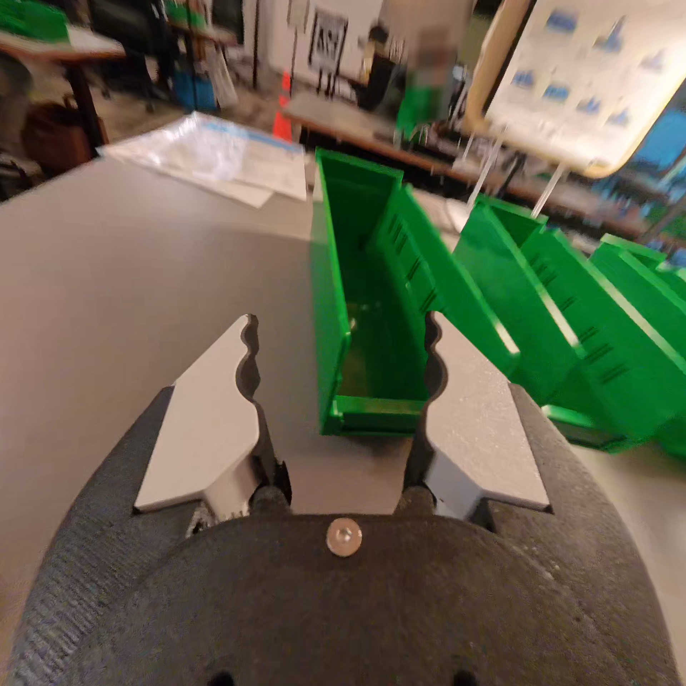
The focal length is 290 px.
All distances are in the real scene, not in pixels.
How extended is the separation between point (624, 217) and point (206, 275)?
2.638 m

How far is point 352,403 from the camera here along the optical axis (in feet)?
0.568

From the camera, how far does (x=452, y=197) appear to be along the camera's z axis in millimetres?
1713

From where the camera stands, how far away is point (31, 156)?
1736 mm

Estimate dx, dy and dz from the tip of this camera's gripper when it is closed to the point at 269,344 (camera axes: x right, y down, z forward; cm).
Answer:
(-6.4, 1.7, 9.7)

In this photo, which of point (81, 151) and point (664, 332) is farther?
point (81, 151)

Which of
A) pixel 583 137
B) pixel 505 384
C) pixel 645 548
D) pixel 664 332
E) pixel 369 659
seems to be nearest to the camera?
pixel 369 659

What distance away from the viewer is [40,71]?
95.31 inches

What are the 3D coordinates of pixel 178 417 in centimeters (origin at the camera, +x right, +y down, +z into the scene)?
(-4.5, 2.0, 7.8)

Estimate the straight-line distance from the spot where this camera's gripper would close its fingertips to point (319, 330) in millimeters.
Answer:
62

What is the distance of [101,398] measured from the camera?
184mm

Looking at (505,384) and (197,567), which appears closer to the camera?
(197,567)

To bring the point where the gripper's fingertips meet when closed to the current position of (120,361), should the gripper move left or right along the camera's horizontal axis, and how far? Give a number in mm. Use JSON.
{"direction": "left", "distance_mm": 158}

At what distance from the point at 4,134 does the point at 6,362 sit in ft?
7.947

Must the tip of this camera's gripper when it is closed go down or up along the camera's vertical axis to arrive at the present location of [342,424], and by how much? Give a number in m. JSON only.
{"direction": "down", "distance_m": 0.065}

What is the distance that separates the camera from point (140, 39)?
2552mm

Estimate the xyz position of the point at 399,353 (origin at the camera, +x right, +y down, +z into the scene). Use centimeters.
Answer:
(5.2, 1.0, 26.6)

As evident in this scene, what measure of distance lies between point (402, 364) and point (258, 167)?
17.52 inches

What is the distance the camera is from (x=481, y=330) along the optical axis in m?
0.184

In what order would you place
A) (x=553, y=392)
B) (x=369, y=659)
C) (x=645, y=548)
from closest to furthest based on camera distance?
1. (x=369, y=659)
2. (x=553, y=392)
3. (x=645, y=548)

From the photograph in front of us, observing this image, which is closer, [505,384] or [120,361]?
[505,384]

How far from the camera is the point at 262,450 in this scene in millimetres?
71

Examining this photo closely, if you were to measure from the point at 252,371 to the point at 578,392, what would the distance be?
30.6 cm

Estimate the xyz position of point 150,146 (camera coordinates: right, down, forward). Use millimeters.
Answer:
(-290, -297, 434)

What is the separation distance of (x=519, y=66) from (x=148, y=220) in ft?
2.045

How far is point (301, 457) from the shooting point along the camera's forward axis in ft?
0.638

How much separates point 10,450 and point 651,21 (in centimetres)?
91.6
